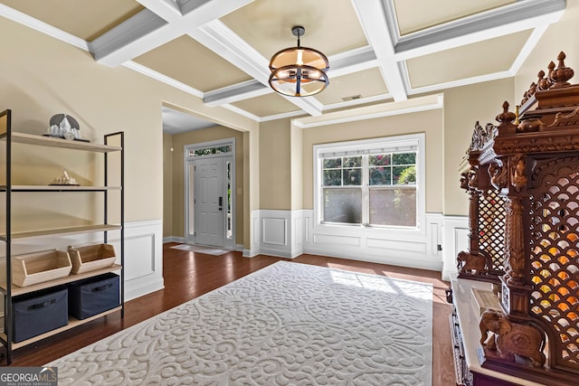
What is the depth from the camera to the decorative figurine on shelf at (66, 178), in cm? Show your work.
Edge pixels: (49, 184), (79, 184)
True span across the line of sight ≈ 26.6 cm
Span in pixels = 79 - 49 = 30 px
Focal length ≈ 270 px
Depth = focal length × true span / span in pixels = 270 × 26.6 / 30 = 239.4 cm
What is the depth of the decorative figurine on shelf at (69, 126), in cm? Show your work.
Edge pixels: (44, 134), (89, 141)
True span across the line of sight ≈ 39.6 cm
Span in pixels = √((89 - 44)² + (141 - 134)²) = 46 px
Depth = focal length × true span / span in pixels = 270 × 39.6 / 46 = 232.4 cm
